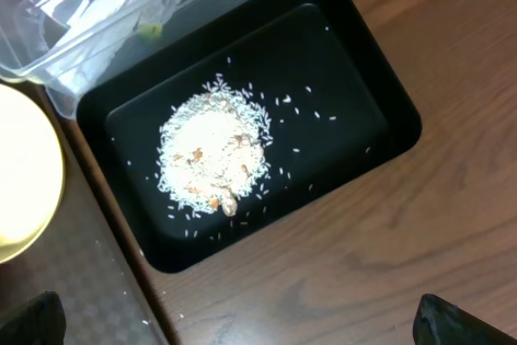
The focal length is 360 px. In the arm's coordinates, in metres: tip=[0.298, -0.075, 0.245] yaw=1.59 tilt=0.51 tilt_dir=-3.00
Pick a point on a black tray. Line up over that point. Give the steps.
Black tray: pixel (297, 44)
Where the gripper would land: (253, 252)
Error right in the picture ≈ 0.043 m
Error up in the picture ≈ 0.206 m
Picture right, in the arm's axes = (cos(yaw), sin(yaw)) = (cos(1.59), sin(1.59)) = (-0.019, 1.000)
Picture up, in the arm's axes = (-sin(yaw), cos(yaw)) = (-1.000, -0.019)
Move = error right × picture right + error up × picture up = 0.043 × (-0.019, 1.000) + 0.206 × (-1.000, -0.019) = (-0.207, 0.039) m
New position = tip + move = (0.298, -0.075) + (-0.207, 0.039) = (0.091, -0.036) m
Distance to move = √((-0.207)² + 0.039²) = 0.211 m
Lined up to begin with (within 0.02 m)? 0.211 ≥ 0.02, so no
